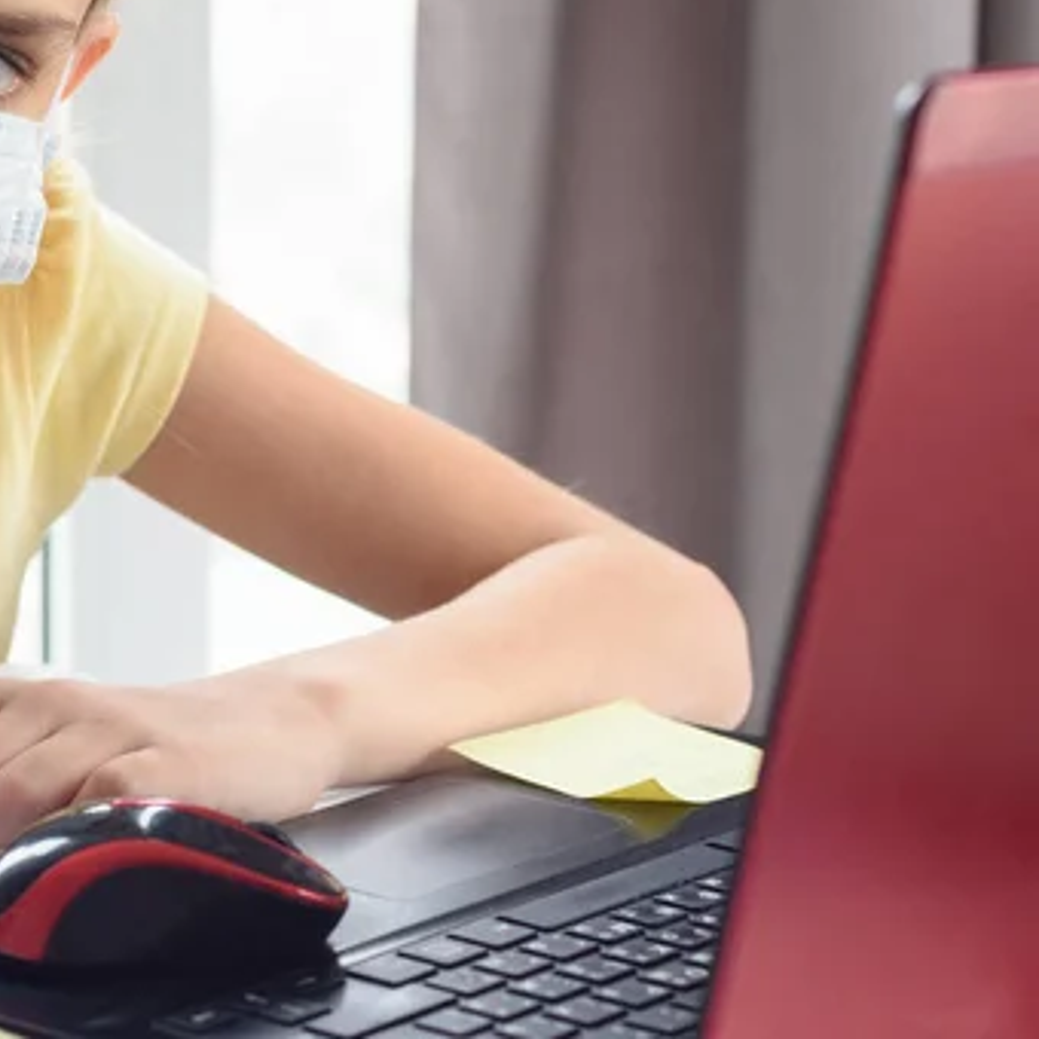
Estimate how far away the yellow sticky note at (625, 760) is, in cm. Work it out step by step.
Endpoints: (453, 747), (760, 760)
True size: about 8.2 cm
Size in the image = sqrt((760 - 453)^2 + (760 - 747)^2) = 307 px
Focal length: about 4120 px
Depth = focal length * true size / size in the image = 4120 * 8.2 / 307 = 110.0 cm
